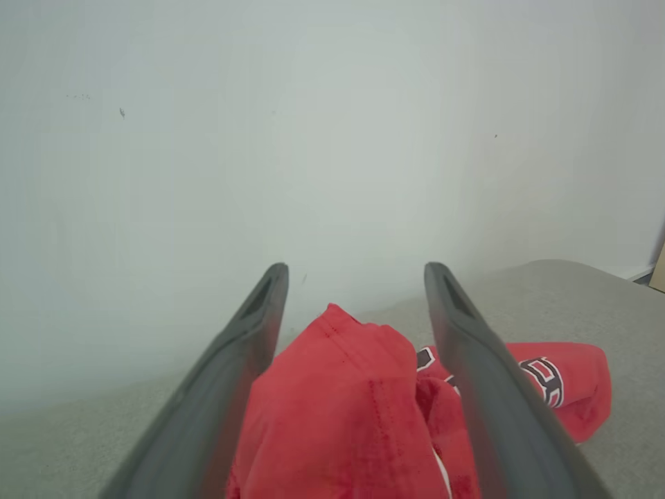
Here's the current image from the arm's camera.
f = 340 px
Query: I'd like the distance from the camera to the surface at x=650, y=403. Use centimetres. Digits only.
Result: 27.4
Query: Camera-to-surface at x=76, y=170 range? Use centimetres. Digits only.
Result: 38.8
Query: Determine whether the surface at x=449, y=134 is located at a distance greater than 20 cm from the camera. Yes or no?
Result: yes
